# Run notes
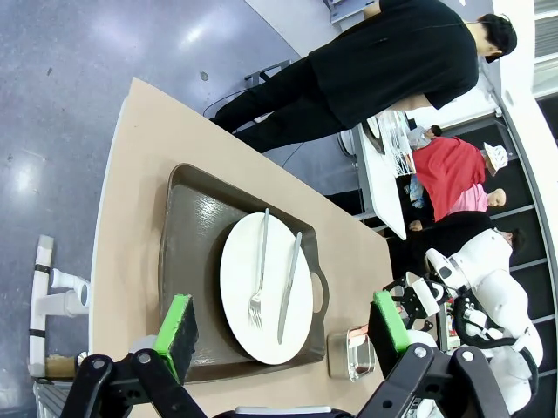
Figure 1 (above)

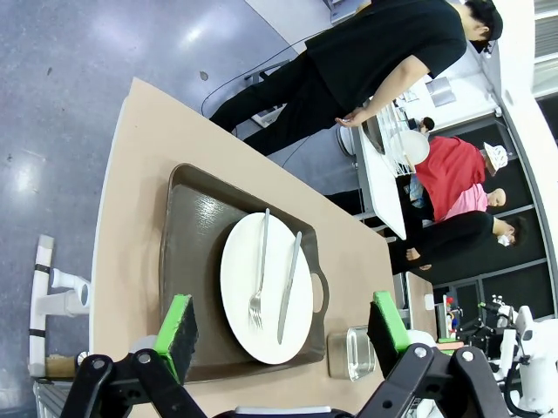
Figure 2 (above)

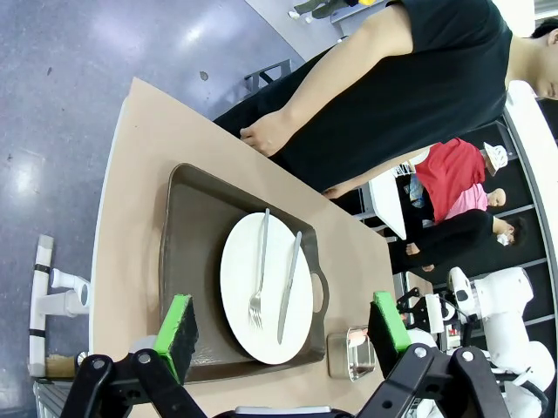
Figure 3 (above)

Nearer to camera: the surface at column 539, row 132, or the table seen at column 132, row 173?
The table seen at column 132, row 173.
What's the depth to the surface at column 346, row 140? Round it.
~68 centimetres.
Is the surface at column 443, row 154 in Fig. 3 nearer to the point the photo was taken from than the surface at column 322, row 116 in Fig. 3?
No.
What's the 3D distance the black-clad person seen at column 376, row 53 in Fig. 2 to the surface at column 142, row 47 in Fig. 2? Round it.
~128 centimetres.
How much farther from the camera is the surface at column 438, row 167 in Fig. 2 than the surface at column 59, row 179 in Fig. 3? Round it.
101 centimetres.
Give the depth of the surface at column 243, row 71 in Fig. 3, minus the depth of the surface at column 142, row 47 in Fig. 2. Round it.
83 centimetres.
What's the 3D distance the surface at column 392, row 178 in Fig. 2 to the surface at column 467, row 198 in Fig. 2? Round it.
~74 centimetres.
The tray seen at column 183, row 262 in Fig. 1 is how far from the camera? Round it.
~41 centimetres.
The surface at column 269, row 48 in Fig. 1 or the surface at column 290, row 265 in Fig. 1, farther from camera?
The surface at column 269, row 48 in Fig. 1.
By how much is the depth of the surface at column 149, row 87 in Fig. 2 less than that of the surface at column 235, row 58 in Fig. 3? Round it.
186 centimetres.
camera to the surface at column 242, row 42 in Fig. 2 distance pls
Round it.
~245 centimetres.
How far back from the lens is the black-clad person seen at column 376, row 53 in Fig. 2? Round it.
~103 centimetres.
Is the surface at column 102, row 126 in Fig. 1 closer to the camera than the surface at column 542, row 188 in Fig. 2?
Yes.
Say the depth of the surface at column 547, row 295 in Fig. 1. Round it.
~278 centimetres.
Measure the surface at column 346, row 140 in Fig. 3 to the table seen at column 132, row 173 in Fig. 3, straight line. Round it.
~47 centimetres.
